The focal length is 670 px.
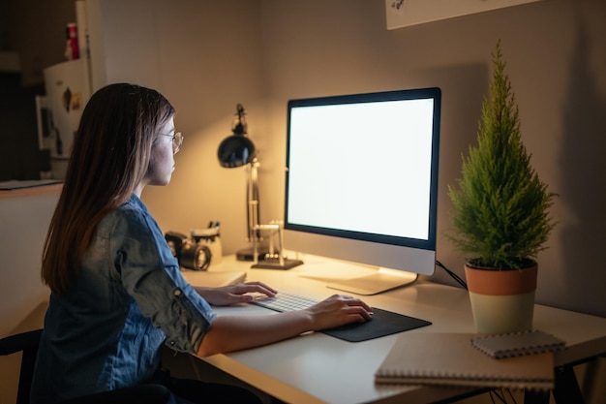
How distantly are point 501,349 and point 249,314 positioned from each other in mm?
602

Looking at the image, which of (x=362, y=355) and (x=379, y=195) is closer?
(x=362, y=355)

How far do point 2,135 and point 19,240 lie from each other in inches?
86.7

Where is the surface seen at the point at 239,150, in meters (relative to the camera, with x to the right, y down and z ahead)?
(-0.20, -0.16, 2.12)

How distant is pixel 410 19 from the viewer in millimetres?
1825

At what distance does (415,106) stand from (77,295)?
0.89 metres

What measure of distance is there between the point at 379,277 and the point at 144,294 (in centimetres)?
84

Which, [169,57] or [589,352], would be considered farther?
[169,57]

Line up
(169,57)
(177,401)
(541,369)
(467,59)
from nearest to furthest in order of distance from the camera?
(541,369), (177,401), (467,59), (169,57)

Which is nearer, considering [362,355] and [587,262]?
[362,355]

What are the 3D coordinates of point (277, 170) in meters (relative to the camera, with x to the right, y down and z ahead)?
(-0.09, -0.11, 2.40)

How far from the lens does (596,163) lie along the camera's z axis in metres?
1.48

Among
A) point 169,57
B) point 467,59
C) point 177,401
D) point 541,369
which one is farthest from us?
point 169,57

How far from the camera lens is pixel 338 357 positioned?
1.26 metres

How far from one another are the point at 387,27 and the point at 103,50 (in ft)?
2.81

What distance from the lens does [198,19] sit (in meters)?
2.25

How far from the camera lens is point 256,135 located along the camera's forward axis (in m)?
2.41

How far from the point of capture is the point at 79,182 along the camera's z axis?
1323 mm

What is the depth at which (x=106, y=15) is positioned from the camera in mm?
2027

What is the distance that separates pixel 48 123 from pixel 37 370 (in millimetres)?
1578

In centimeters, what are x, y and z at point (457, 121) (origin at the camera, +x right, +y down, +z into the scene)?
(40, -21, 176)

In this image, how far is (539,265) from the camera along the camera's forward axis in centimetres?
162

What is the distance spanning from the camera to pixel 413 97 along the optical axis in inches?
64.4
